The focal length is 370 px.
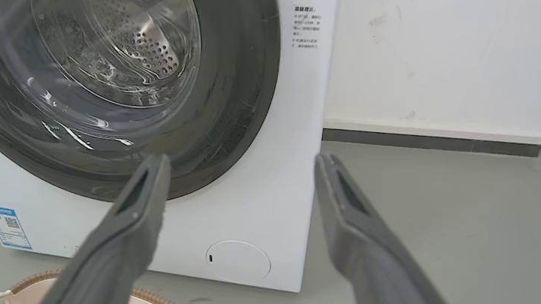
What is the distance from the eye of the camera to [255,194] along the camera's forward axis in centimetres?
56.1

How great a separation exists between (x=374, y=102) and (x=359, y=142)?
14.0 centimetres

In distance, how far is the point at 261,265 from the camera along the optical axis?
647mm

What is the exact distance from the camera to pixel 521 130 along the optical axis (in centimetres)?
109.5

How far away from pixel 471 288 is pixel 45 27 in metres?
0.869

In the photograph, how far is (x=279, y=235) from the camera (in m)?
0.602

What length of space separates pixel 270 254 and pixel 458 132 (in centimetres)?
75.5

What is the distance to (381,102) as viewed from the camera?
1091 millimetres

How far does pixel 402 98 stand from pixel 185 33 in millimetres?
763

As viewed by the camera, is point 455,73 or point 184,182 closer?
point 184,182

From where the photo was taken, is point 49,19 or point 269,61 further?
point 49,19

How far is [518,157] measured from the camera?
113.7 cm

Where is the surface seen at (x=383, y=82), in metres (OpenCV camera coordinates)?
(0.308, -0.193, 1.061)

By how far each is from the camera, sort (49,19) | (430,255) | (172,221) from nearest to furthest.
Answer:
(49,19) < (172,221) < (430,255)

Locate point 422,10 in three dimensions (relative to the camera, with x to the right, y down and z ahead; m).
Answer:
(0.373, -0.353, 0.950)

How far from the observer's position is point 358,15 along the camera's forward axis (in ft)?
3.185

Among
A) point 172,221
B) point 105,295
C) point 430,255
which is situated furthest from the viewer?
point 430,255

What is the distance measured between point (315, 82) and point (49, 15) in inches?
15.18

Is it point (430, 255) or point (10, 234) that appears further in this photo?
point (430, 255)

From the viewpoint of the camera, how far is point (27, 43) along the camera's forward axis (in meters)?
0.517

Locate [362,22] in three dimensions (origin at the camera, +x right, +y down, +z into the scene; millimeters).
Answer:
(234, -335, 981)

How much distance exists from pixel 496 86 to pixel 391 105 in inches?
10.41

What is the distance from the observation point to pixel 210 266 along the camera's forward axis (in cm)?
66.6
